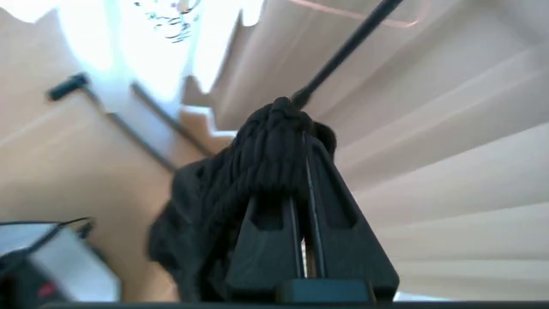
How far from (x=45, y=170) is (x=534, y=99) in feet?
4.796

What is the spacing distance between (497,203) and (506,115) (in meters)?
0.252

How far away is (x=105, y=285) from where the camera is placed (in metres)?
0.819

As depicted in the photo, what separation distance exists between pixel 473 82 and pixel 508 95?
67mm

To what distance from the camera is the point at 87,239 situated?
3.379ft

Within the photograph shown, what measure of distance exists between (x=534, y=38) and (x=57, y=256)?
1198mm

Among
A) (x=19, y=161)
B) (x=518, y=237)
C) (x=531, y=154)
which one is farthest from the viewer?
(x=19, y=161)

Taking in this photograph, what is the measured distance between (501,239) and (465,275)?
0.276 metres

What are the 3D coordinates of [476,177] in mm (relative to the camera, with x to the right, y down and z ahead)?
(481, 49, 656)

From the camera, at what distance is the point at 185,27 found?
70.7 centimetres

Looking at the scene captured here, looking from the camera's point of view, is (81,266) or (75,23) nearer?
(75,23)

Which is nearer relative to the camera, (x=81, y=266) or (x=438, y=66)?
(x=438, y=66)

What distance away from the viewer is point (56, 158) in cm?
107.5

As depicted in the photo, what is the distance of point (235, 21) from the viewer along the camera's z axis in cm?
74.7

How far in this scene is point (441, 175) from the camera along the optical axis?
708mm

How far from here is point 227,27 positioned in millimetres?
766

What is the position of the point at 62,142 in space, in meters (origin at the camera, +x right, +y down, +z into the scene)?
(-0.850, -0.059, 1.100)

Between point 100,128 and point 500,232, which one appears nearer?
point 500,232

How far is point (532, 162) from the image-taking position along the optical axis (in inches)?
22.00

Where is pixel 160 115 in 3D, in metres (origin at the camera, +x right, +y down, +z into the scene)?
(-0.531, -0.193, 1.300)

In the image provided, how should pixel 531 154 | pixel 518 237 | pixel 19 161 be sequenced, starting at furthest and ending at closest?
pixel 19 161
pixel 518 237
pixel 531 154

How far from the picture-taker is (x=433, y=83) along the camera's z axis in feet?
1.916

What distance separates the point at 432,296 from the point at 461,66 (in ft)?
3.415
